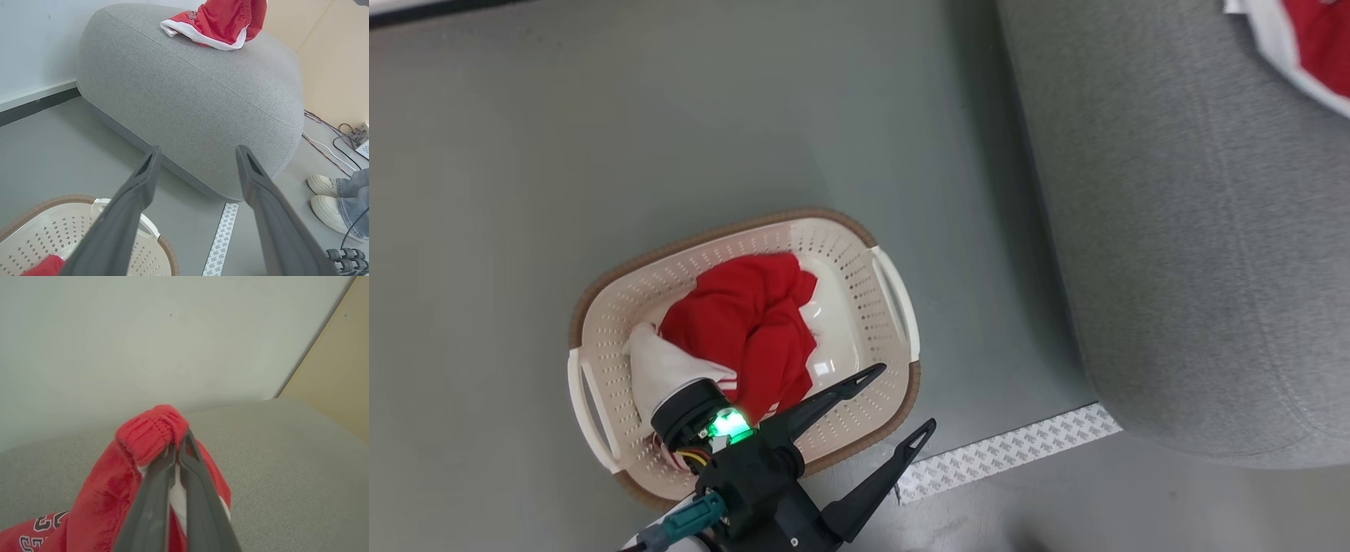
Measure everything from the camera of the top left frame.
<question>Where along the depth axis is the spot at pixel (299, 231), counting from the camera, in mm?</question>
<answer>It's about 62 millimeters away.</answer>
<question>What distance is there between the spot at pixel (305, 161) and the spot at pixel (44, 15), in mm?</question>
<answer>Approximately 1102 millimeters.</answer>
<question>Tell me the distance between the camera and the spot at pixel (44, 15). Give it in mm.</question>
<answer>About 444 millimeters from the camera.</answer>
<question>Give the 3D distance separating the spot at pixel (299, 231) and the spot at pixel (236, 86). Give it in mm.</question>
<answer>Roughly 356 millimeters in a straight line.</answer>
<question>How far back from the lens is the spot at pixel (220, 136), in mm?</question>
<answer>388 millimeters from the camera.</answer>
